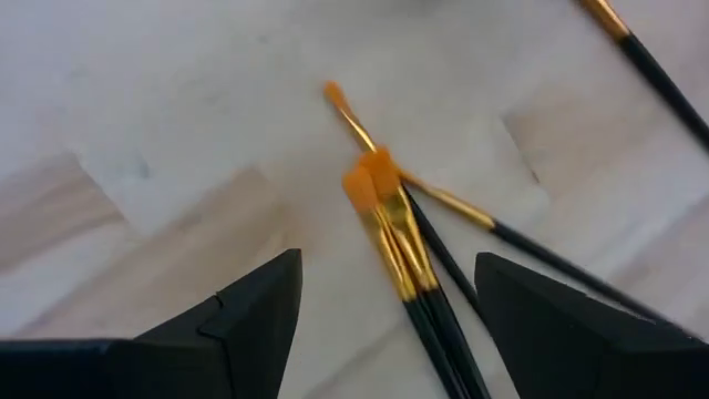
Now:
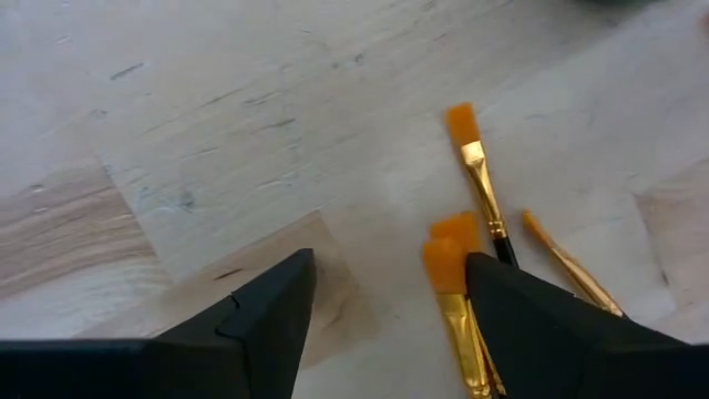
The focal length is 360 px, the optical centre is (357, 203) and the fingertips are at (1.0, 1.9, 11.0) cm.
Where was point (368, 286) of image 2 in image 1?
[303, 216]
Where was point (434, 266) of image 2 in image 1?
[353, 191]
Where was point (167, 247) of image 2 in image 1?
[133, 210]
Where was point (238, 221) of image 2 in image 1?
[189, 179]
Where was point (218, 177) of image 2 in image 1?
[167, 147]
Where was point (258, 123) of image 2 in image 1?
[193, 98]
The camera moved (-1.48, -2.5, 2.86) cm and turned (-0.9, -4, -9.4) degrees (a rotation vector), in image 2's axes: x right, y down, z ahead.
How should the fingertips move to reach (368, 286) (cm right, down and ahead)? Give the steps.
In image 1: (303, 216)
Lens distortion: small
Without the rotation = (303, 216) rotated by (0.9, 4, 9.4) degrees = (327, 203)
Parallax in y = 203 - 286 = -83 px
Pixels from centre = 203 - 203 = 0 px
Depth = (focal length * move down - pixels from centre * move ahead) / parallax = (360 * (-2.5) - 0 * 2.86) / (-83) = (-900 - 0) / (-83) = -900 / (-83) = 10.8 cm
Right of the camera = (x - centre x) * depth / focal length = (368 - 357) * 10.8 / 360 = 0.3 cm
Down from the camera = (y - centre y) * depth / focal length = (286 - 203) * 10.8 / 360 = 2.5 cm
From the fingertips = (right, down, depth) - fingertips = (0.3, 2.5, 10.8) - (1.0, 1.9, 11.0) = (-0.7, 0.6, -0.2) cm
Between the fingers? yes
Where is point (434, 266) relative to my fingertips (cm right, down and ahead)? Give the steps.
In image 1: (353, 191)
Lens distortion: small
Without the rotation = (353, 191) rotated by (0.9, 4, 9.4) degrees = (381, 187)
Parallax in y = 187 - 266 = -79 px
Pixels from centre = 187 - 203 = -16 px
Depth = (focal length * move down - pixels from centre * move ahead) / parallax = (360 * (-2.5) - (-16) * 2.86) / (-79) = (-900 - (-45.76)) / (-79) = -854.24 / (-79) = 10.8 cm
Right of the camera = (x - centre x) * depth / focal length = (434 - 357) * 10.8 / 360 = 2.3 cm
Down from the camera = (y - centre y) * depth / focal length = (266 - 203) * 10.8 / 360 = 1.9 cm
From the fingertips = (right, down, depth) - fingertips = (2.3, 1.9, 10.8) - (1.0, 1.9, 11.0) = (1.3, 0.0, -0.2) cm
Between the fingers? yes
